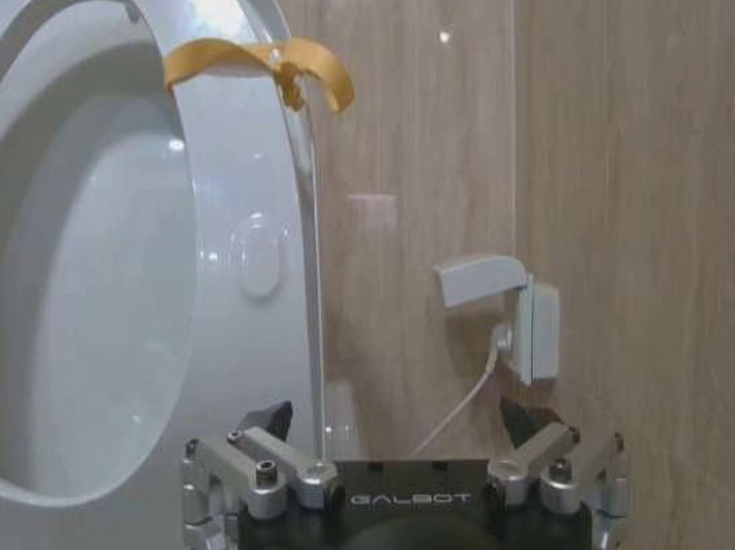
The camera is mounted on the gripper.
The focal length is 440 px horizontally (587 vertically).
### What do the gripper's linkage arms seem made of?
They seem to be made of silver-coloured metal.

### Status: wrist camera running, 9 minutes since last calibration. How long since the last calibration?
9 minutes

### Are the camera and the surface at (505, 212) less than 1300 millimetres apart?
Yes.

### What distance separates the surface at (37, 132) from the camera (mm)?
381

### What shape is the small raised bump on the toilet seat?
Oval

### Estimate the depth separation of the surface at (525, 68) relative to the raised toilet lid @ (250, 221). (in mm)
328

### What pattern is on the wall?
The wall has a light brown, wood-like grain.

